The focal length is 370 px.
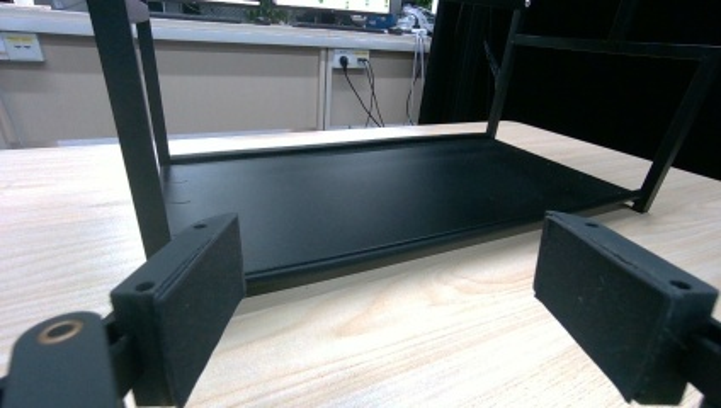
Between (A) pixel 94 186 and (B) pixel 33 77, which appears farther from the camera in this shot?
(B) pixel 33 77

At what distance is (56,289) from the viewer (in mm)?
187

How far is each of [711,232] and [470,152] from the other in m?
0.204

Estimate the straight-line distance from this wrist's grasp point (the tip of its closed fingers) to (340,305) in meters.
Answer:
0.084

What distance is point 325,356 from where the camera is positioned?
15.5 centimetres

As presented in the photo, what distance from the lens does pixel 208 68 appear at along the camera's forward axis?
4.294 ft

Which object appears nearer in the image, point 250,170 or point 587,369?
point 587,369

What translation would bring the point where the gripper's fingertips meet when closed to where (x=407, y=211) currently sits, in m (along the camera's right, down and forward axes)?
(0.023, -0.003, 0.140)

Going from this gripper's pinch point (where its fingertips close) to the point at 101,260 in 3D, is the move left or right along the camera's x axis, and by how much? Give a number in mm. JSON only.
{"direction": "left", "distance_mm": 159}

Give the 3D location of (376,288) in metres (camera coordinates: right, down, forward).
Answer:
(0.009, 0.044, 0.198)

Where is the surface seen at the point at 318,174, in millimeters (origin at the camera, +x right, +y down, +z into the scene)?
(-33, -25, 298)

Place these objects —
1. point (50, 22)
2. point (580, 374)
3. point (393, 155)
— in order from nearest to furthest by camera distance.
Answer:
point (580, 374) < point (393, 155) < point (50, 22)

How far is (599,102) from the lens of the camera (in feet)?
3.390

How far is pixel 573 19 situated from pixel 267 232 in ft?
3.952

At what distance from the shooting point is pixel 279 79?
1.430 m

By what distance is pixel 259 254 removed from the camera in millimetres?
196

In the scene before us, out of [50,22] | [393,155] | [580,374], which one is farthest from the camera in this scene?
[50,22]

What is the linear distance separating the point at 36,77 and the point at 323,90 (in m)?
0.932

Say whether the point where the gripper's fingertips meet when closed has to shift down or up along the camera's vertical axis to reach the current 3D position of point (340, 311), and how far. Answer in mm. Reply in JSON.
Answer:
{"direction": "down", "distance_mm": 45}

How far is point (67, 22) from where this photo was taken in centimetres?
107.7

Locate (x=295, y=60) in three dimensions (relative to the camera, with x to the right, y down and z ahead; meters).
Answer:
(-0.249, -0.558, 1.420)

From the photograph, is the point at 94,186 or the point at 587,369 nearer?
the point at 587,369

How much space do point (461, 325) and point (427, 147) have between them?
245 mm

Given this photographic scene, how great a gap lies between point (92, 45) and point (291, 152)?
120.2cm

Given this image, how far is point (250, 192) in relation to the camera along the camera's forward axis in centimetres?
26.0

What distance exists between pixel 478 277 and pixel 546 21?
47.08 inches

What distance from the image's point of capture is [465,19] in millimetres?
1265
